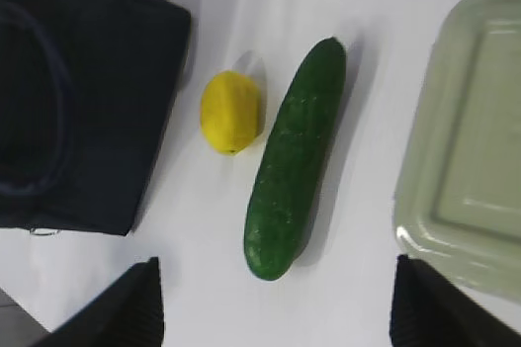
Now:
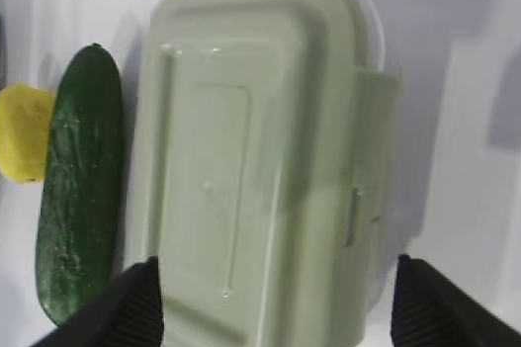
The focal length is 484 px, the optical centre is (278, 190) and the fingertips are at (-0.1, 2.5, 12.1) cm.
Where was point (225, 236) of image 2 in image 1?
out of view
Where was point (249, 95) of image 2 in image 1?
out of view
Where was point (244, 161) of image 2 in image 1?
out of view
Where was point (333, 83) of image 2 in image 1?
out of view
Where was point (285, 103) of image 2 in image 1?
out of view
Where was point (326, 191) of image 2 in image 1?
out of view
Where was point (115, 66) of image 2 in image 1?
[345, 58]
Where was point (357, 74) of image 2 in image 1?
out of view
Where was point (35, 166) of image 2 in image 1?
[240, 139]
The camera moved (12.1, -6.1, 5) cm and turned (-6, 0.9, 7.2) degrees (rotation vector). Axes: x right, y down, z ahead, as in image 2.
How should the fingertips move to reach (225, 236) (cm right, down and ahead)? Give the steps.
In image 1: out of view, so can't triangulate
Depth by eye ≈ 16.5 cm
Right of the camera = (x - centre x) * depth / focal length = (225 - 278) * 16.5 / 484 = -1.8 cm
Down from the camera = (y - centre y) * depth / focal length = (236 - 190) * 16.5 / 484 = 1.6 cm
From the fingertips = (right, down, depth) - fingertips = (-1.8, 1.6, 16.5) - (-0.1, 2.5, 12.1) = (-1.7, -0.9, 4.4) cm
Between the fingers? no
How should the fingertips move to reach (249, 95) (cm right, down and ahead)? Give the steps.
In image 1: out of view, so can't triangulate
Depth by eye ≈ 15.5 cm
Right of the camera = (x - centre x) * depth / focal length = (249 - 278) * 15.5 / 484 = -0.9 cm
Down from the camera = (y - centre y) * depth / focal length = (95 - 190) * 15.5 / 484 = -3.0 cm
From the fingertips = (right, down, depth) - fingertips = (-0.9, -3.0, 15.5) - (-0.1, 2.5, 12.1) = (-0.8, -5.5, 3.4) cm
Between the fingers? no
